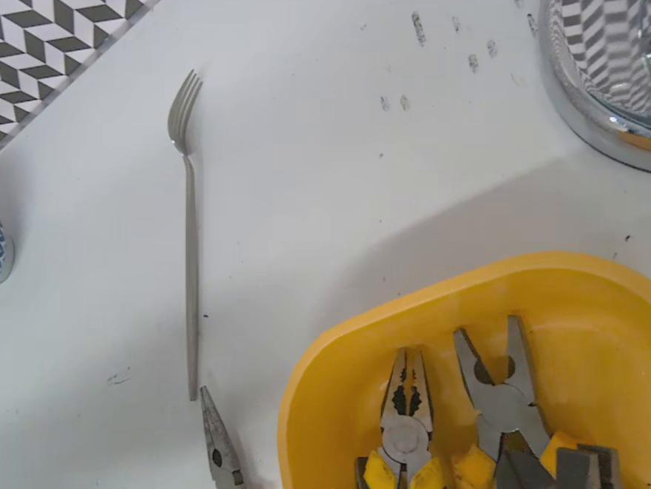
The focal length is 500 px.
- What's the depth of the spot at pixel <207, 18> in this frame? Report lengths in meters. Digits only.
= 0.395
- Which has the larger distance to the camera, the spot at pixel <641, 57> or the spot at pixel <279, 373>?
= spot at pixel <279, 373>
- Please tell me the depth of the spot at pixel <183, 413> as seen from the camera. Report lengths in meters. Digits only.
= 0.326
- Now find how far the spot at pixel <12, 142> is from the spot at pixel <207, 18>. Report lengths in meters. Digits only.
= 0.283
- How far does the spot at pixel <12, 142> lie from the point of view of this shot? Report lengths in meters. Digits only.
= 0.522
